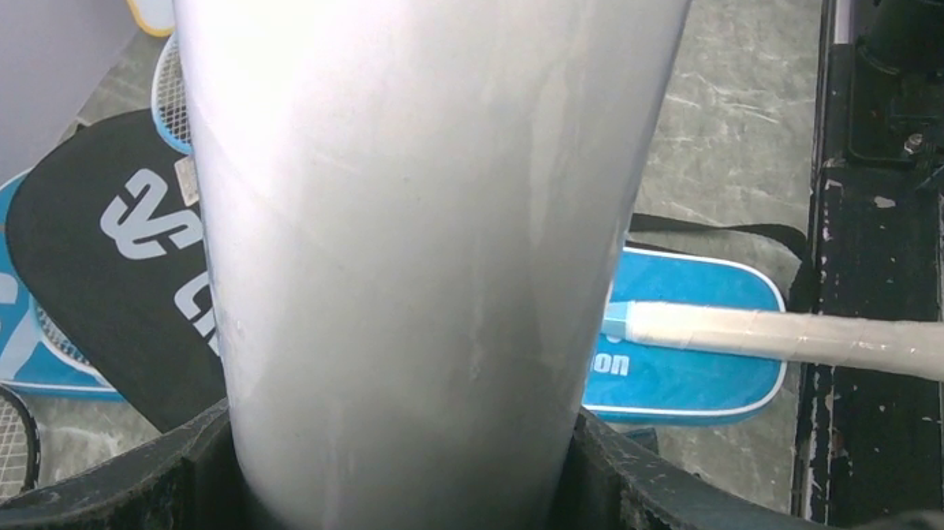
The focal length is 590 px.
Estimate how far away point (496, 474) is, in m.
0.09
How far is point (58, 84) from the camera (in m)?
0.62
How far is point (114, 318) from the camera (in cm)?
44.8
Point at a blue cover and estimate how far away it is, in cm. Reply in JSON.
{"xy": [653, 385], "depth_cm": 34.2}
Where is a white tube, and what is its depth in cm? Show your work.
Pixel: (899, 347)
Edges: (792, 360), (797, 314)
Size in the image = √((797 - 792)² + (360 - 314)²) = 46 px
Actual size ≈ 2.5 cm
Distance from the camera = focal length × actual size / size in the image = 590 × 2.5 / 46 = 32.1 cm
